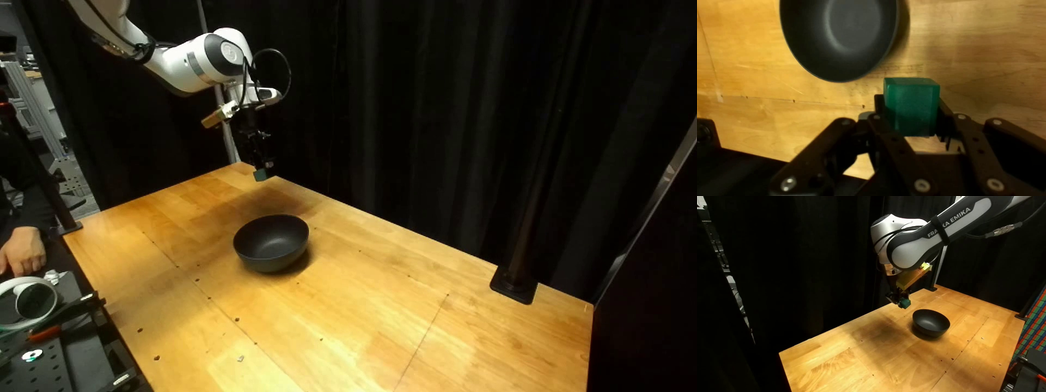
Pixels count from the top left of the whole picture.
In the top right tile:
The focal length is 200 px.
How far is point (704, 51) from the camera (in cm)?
47.5
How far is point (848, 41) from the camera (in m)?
0.334
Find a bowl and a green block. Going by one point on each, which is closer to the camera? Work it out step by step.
Bowl: pixel (844, 65), depth ≈ 32.8 cm
Green block: pixel (911, 104), depth ≈ 14.2 cm
Comparison: 14.2 < 32.8
Closer to the camera: green block
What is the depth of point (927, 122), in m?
0.144
